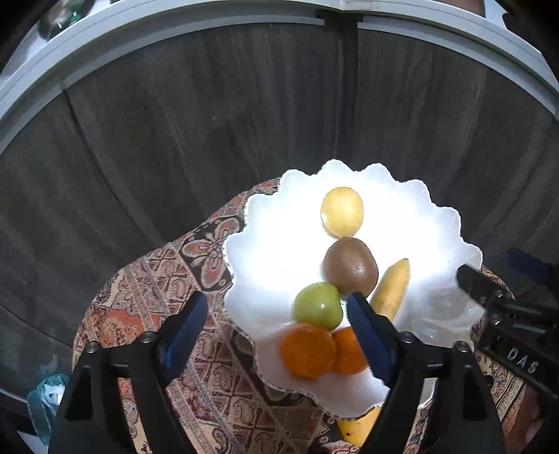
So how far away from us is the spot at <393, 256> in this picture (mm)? about 245 mm
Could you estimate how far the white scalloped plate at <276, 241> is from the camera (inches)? about 9.6 in
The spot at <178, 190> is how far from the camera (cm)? about 30.5 cm
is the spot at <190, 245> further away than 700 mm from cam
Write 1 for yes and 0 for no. 0
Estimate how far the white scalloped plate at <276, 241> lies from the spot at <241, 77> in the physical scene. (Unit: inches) about 9.4 in
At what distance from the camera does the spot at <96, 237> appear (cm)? about 24.9 cm
